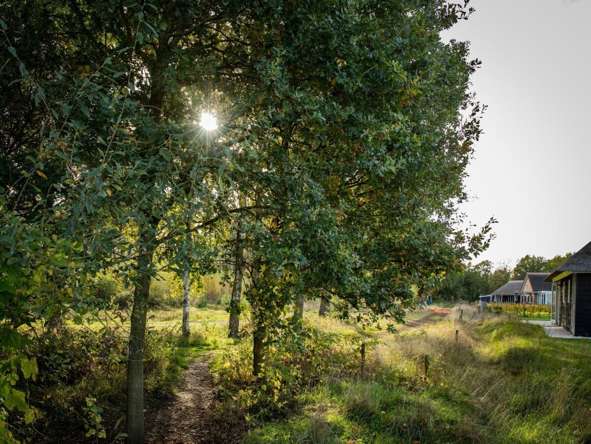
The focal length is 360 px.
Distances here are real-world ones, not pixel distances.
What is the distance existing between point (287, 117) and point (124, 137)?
209cm

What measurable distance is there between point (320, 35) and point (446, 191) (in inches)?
192

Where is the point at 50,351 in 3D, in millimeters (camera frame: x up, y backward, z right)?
(-2170, -6086, -4119)

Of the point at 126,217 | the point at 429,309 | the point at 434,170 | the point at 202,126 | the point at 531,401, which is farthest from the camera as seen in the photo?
the point at 429,309

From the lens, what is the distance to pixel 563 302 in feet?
72.2

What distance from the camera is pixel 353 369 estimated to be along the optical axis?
9344mm

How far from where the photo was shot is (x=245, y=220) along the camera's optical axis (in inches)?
220

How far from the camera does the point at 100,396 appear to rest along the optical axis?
7.26 metres

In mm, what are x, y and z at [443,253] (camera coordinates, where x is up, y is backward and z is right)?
(-499, -5766, 2354)

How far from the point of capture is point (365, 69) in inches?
209

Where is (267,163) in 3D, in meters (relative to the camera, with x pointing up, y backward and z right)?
(0.79, -4.89, -0.38)

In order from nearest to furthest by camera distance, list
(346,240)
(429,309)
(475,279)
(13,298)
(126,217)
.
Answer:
1. (13,298)
2. (126,217)
3. (346,240)
4. (429,309)
5. (475,279)

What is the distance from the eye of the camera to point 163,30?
578 cm

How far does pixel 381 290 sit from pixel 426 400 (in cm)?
368

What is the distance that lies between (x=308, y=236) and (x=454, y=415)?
17.2 ft

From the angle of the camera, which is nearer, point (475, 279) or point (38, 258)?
point (38, 258)

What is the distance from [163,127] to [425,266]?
445 cm

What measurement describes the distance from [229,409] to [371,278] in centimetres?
452

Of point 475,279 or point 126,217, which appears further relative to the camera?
point 475,279

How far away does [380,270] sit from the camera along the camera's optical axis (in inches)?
243

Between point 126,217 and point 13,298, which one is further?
point 126,217

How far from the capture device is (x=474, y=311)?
34031 mm

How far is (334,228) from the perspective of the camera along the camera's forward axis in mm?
4863
